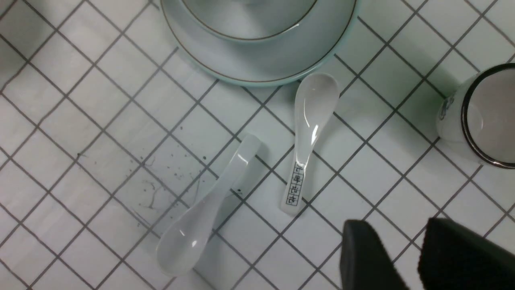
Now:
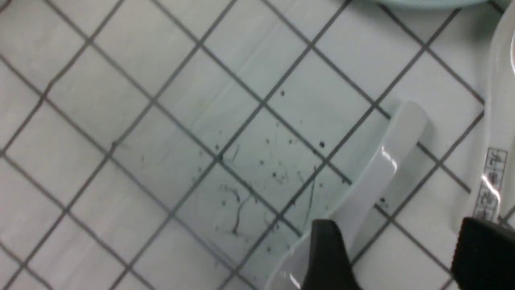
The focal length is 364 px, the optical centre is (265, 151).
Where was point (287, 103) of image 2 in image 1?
[184, 133]
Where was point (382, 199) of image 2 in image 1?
[238, 189]
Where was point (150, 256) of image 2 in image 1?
[99, 222]
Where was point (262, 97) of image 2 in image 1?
[169, 130]
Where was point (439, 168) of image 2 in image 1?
[271, 172]
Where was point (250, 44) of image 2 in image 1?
[163, 99]
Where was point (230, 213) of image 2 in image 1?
[148, 197]
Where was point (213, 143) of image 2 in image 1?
[139, 155]
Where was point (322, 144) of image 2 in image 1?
[204, 157]
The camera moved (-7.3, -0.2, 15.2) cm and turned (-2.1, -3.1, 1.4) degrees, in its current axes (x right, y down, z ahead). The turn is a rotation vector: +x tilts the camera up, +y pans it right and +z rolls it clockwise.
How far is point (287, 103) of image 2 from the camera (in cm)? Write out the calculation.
Same point in image 1: (184, 133)
Lens distortion: small
Corrected for the turn = (184, 133) rotated by (2.1, 3.1, -1.4) degrees = (204, 122)
Shift in x = 204 − 287 = -83 px
Pixels from centre = 204 − 265 = -61 px
Depth = (focal length × move right − pixels from centre × move ahead) / shift = (364 × (-7.3) − (-61) × 15.2) / (-83) = (-2657.2 − (-927.2)) / (-83) = -1730 / (-83) = 20.8 cm
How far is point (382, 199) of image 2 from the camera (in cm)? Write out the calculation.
Same point in image 1: (238, 189)
Lens distortion: small
Corrected for the turn = (238, 189) rotated by (2.1, 3.1, -1.4) degrees = (259, 176)
Shift in x = 259 − 382 = -123 px
Pixels from centre = 259 − 265 = -6 px
Depth = (focal length × move right − pixels from centre × move ahead) / shift = (364 × (-7.3) − (-6) × 15.2) / (-123) = (-2657.2 − (-91.2)) / (-123) = -2566 / (-123) = 20.9 cm
